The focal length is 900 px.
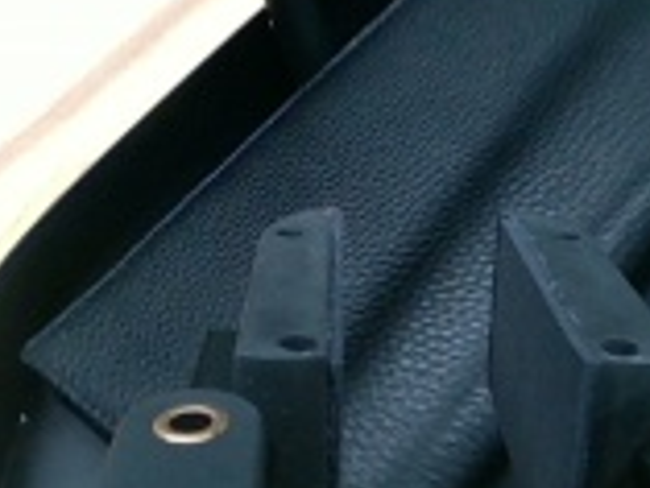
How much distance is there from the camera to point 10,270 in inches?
7.61

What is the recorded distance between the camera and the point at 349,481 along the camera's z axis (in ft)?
0.490

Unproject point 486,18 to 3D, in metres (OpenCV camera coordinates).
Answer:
(0.039, -0.054, 0.216)

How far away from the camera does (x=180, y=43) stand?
0.283 m

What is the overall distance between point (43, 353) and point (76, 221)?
0.112 ft

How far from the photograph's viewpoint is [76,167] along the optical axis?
254 mm

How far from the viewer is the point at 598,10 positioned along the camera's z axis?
20.9 cm

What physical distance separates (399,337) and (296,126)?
0.215 ft

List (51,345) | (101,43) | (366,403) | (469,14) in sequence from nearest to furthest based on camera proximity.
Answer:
(366,403)
(51,345)
(469,14)
(101,43)

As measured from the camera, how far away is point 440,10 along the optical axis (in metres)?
0.223

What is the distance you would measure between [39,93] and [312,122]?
118 millimetres

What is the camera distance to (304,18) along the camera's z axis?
0.217 meters

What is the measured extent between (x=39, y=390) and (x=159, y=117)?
0.221 ft

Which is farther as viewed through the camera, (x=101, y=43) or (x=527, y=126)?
(x=101, y=43)

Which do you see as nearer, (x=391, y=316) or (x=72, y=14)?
(x=391, y=316)

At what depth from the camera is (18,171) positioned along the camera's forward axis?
0.258 meters

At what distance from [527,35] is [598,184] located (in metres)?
0.051

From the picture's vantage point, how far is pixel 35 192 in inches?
9.88

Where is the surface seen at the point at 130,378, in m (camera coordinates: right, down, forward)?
(-0.037, 0.026, 0.173)

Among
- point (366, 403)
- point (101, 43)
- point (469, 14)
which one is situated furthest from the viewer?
point (101, 43)

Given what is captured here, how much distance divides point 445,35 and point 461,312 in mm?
82

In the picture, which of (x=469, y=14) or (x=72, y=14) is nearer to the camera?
(x=469, y=14)

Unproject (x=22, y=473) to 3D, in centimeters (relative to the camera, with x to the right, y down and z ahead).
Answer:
(-6.2, 4.7, 18.5)
